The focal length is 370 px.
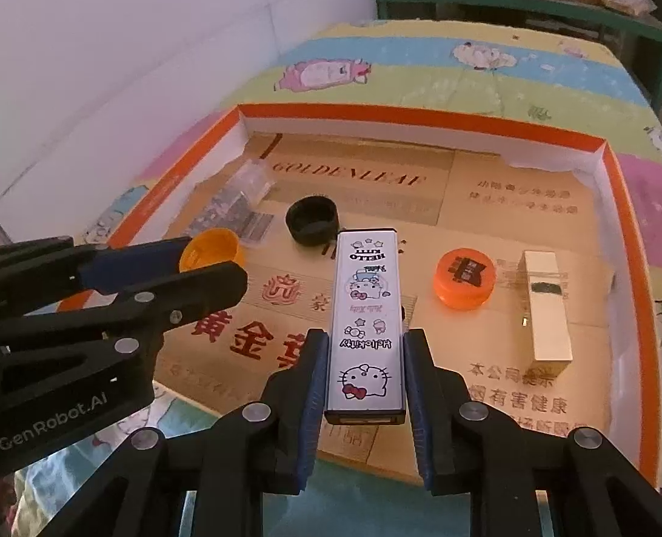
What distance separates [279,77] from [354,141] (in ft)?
0.691

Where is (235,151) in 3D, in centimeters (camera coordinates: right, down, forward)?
(-8.4, -9.9, 30.4)

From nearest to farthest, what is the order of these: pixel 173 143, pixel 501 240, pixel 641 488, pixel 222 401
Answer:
pixel 641 488, pixel 222 401, pixel 501 240, pixel 173 143

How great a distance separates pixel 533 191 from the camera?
21.6 cm

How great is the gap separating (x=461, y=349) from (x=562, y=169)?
161 millimetres

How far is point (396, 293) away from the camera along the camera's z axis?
0.131 m

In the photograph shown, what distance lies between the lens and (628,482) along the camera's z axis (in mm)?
46

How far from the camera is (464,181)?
23.2 cm

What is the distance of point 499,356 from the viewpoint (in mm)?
155

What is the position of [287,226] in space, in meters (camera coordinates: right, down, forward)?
(-0.025, -0.024, 0.214)

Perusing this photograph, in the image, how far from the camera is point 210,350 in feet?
0.610

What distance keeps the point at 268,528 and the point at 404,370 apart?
9.1 cm

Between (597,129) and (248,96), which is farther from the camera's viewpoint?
(248,96)

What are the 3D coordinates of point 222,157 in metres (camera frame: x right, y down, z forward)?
(-0.092, -0.091, 0.294)

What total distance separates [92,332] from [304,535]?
108mm

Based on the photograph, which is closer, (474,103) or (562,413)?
(562,413)

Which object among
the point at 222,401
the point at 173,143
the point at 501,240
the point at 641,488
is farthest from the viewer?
the point at 173,143

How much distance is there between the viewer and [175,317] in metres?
0.122

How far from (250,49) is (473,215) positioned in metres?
0.398

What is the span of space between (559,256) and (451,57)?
33.1 centimetres

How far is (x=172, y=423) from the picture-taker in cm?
16.2

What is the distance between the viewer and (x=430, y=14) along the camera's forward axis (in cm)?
123.8
